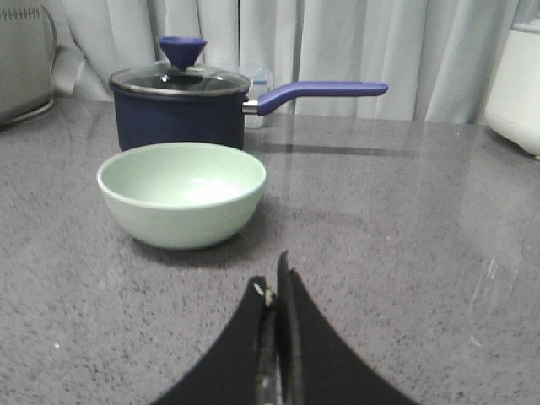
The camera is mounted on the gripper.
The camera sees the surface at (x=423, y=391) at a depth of 22.0 cm.
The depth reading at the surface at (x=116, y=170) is 34.8 cm.
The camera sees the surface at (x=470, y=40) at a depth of 66.7 cm.
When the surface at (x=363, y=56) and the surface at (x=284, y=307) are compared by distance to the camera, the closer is the surface at (x=284, y=307).
